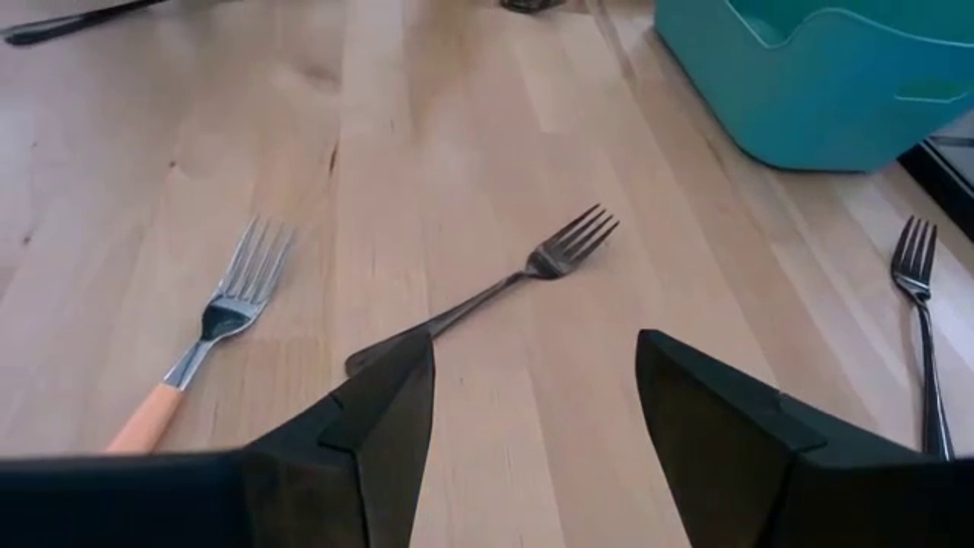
To crop away whatever lies beyond the dark fork at <556, 258>, on the side opposite the pale handle at <140, 434>, which edge of the image would you trim, right or left?
right
If a background remover erased everything farther away than the nearer of the dark fork at <556, 258> and the pale handle at <140, 434>, would the dark fork at <556, 258> survive?
no
If you pull the cream-handled fork at <248, 283> toward the centre of the photo, on which side of it are you, left or right?
right
From which side of the photo should a sideways-moving cover start so that the dark fork at <556, 258> stays visible longer than the cream-handled fork at <248, 283>, left or right?
left
To protect a centred gripper from the pale handle at <140, 434>, on which side should a bumper pad go, right or left?
left
